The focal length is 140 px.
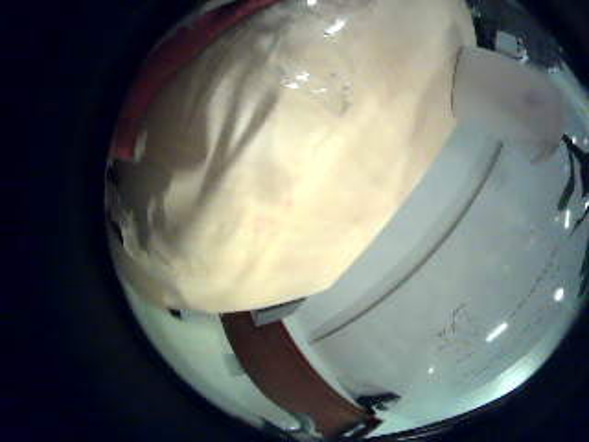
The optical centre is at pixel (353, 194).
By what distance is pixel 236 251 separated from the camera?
0.333 ft

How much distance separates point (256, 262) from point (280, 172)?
0.371 feet

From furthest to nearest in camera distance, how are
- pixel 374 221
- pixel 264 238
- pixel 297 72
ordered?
1. pixel 374 221
2. pixel 264 238
3. pixel 297 72

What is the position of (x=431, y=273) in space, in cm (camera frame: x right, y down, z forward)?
(39.4, 39.6, 57.6)

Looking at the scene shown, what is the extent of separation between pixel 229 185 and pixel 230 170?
1.1 cm

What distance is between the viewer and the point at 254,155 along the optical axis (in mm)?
75

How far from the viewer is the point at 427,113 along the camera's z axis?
0.166m

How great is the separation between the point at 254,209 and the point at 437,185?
2.536 ft

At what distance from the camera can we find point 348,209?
17.9 cm

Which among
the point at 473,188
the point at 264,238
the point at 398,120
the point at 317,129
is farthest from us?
the point at 473,188

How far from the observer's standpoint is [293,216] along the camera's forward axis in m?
0.127

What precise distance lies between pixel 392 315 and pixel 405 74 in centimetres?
97.5

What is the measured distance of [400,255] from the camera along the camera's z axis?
693mm

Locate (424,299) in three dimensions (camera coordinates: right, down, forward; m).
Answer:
(0.369, 0.543, 0.555)

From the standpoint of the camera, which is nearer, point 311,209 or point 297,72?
point 297,72

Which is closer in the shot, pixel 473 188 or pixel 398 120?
pixel 398 120

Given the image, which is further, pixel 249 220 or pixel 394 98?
pixel 394 98

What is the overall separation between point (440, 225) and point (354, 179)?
66.0cm

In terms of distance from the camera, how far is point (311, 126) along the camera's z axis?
0.089 meters

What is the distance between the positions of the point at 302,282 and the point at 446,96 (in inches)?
16.78

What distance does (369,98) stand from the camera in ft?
0.334

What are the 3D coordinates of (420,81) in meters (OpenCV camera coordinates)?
(0.079, -0.132, 0.122)

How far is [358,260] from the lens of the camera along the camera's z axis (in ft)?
2.678
